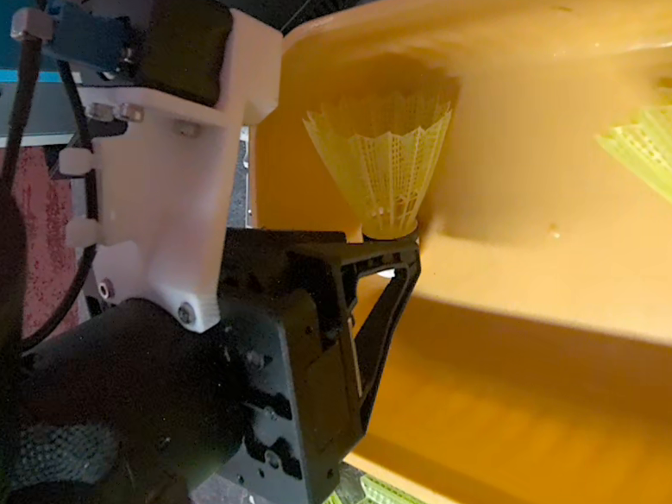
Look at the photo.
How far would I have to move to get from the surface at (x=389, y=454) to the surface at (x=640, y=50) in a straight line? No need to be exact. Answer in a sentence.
The distance from the surface at (x=389, y=454) to the surface at (x=640, y=50) is 17 cm.

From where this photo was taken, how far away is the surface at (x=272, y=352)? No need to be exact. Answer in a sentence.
The photo places the surface at (x=272, y=352) at a depth of 17 cm.

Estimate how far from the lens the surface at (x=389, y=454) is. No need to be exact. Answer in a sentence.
Seen from the camera, the surface at (x=389, y=454) lies at a depth of 24 cm.

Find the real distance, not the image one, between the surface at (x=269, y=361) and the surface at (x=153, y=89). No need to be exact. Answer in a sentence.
The distance separating the surface at (x=269, y=361) and the surface at (x=153, y=89) is roughly 8 cm.

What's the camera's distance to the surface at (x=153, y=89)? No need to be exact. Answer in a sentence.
In camera coordinates, the surface at (x=153, y=89) has a depth of 17 cm.

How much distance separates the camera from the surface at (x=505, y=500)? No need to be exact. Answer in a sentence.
Looking through the camera, the surface at (x=505, y=500) is about 20 cm away.

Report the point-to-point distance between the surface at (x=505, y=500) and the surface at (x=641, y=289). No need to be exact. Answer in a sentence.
Going straight from the surface at (x=505, y=500) to the surface at (x=641, y=289) covers 8 cm.

